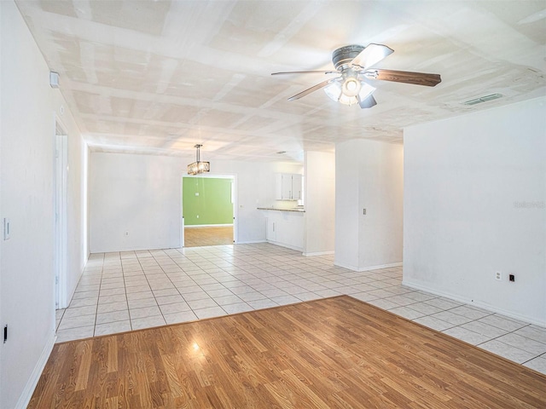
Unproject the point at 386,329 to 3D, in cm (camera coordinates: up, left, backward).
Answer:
(-123, -111, -304)

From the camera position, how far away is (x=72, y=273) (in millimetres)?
4145

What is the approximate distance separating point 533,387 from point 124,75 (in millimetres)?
3901

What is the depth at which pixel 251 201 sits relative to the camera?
29.2 ft

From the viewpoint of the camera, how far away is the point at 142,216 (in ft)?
25.1

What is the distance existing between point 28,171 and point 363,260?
4.82 meters

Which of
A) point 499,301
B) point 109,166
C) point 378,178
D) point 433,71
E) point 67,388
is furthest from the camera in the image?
point 109,166

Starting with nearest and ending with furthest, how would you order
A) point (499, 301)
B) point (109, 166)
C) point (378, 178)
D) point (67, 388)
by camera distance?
point (67, 388) < point (499, 301) < point (378, 178) < point (109, 166)

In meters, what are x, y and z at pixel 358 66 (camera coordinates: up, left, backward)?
(0.91, -0.57, -2.04)

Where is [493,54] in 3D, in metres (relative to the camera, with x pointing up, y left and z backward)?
(1.09, -1.60, -2.24)

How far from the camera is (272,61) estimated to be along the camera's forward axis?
2389 mm

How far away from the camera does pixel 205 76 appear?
2686 millimetres

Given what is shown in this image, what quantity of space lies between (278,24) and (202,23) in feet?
1.52

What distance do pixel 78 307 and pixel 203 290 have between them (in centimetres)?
146

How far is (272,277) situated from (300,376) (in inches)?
110

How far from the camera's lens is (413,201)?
4.51m

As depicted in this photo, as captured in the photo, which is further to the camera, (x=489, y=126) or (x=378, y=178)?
(x=378, y=178)

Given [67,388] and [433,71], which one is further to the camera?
[433,71]

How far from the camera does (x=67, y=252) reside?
12.1 ft

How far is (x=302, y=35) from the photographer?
200 cm

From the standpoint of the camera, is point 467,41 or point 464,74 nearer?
point 467,41

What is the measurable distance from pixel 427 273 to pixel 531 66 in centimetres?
276

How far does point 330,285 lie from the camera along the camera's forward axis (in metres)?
4.54
